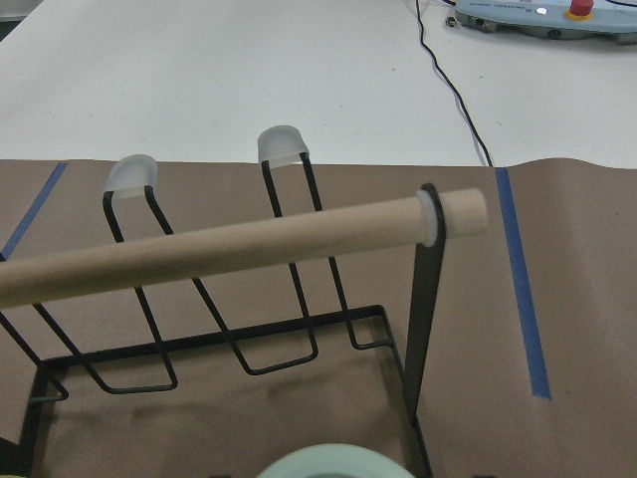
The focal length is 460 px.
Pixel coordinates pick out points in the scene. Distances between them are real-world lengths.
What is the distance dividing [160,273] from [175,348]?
0.191 m

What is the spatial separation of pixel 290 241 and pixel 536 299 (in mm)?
240

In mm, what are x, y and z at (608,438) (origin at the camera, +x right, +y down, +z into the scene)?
(161, 110, 256)

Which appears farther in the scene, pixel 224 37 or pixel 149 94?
pixel 224 37

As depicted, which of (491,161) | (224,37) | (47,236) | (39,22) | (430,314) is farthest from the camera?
(39,22)

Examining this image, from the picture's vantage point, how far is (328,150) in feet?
1.918

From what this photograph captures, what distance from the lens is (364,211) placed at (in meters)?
0.135

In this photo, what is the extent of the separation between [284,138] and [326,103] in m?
0.479

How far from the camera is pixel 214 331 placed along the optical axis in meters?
0.317

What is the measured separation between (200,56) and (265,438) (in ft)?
2.184

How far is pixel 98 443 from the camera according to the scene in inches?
10.85

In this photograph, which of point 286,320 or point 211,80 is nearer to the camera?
point 286,320

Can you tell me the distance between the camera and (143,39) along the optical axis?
2.675ft

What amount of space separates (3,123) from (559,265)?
2.497ft

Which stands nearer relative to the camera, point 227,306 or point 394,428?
point 394,428

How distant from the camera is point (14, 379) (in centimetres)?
30.5

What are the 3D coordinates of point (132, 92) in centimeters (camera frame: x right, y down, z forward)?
(-28.6, -23.0, 71.2)

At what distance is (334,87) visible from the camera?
0.670m

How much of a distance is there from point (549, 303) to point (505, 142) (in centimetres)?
31.0

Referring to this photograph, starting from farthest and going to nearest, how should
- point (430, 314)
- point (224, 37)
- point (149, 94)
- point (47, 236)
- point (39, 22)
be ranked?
point (39, 22) → point (224, 37) → point (149, 94) → point (47, 236) → point (430, 314)

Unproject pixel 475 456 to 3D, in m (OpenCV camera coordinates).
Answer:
(0.087, 0.119, 0.256)

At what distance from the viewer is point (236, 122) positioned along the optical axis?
638 mm

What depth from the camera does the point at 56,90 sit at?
0.736 metres
